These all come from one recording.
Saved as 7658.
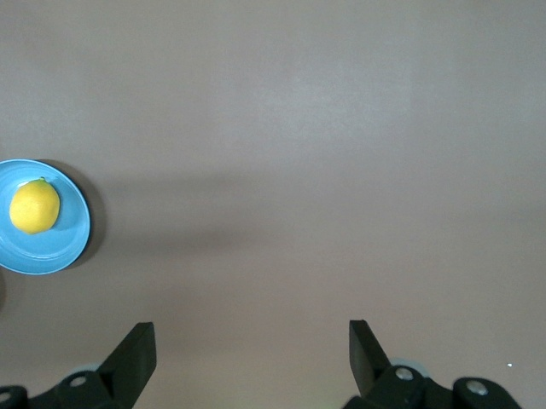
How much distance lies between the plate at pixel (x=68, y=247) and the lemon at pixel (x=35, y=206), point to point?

0.095 meters

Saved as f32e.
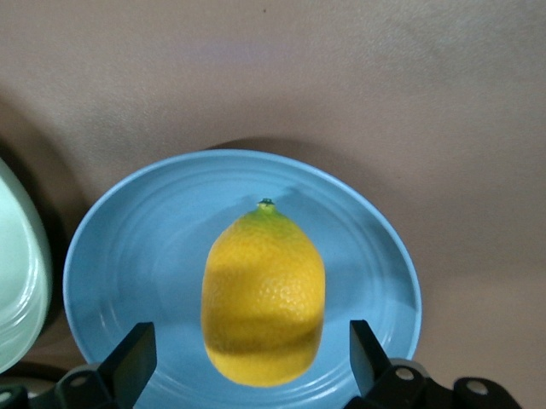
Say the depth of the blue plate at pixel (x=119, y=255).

0.185 meters

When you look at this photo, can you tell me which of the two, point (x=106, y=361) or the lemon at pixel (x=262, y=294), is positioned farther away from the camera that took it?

The lemon at pixel (x=262, y=294)

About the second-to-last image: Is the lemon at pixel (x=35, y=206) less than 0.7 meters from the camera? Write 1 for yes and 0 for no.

1

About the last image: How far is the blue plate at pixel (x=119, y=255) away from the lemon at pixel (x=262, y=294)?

0.094 meters

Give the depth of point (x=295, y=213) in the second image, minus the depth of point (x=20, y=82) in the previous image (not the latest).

-0.350 meters

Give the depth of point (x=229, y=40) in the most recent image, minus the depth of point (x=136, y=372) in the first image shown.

0.026 meters

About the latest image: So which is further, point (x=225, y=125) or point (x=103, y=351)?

Point (x=103, y=351)

